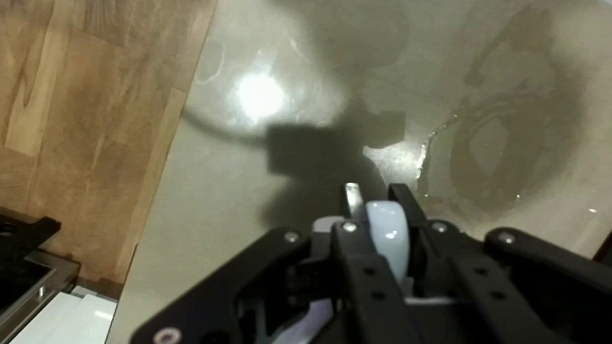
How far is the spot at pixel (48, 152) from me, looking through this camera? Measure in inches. ~44.6 in
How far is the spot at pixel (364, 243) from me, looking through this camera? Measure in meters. ~0.118 m
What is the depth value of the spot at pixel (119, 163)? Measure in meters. ~1.145 m
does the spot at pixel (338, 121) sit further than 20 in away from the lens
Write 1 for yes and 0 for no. 0
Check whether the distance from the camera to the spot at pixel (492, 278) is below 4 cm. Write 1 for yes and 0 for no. 0
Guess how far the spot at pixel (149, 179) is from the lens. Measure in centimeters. ~116.1 cm
